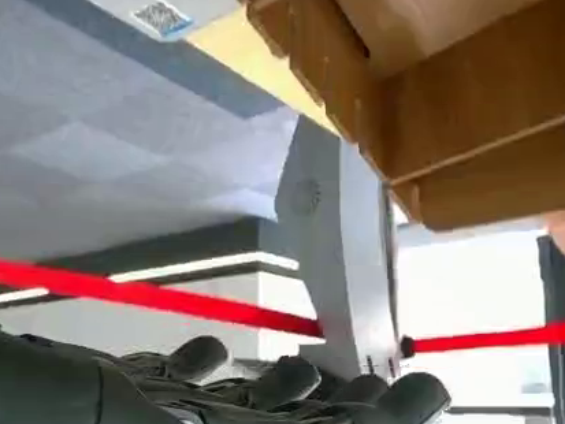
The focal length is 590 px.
(1) Where along the depth axis is the spot at pixel (352, 77), counting from the camera?
Solution: 0.26 meters
(2) whats closer to the camera the spot at pixel (184, 112) or the spot at pixel (58, 33)
Solution: The spot at pixel (58, 33)
(3) distance camera the spot at pixel (339, 252)
Solution: 1.27 meters
(4) I'd like the distance from the camera to the spot at pixel (516, 51).
Solution: 0.23 meters
(5) Is the spot at pixel (454, 175) farther from the camera than the spot at pixel (211, 89), or is it the other way around?
Solution: The spot at pixel (211, 89)
(6) How far is the spot at pixel (454, 175) located from the spot at pixel (516, 51)?
Solution: 0.06 meters
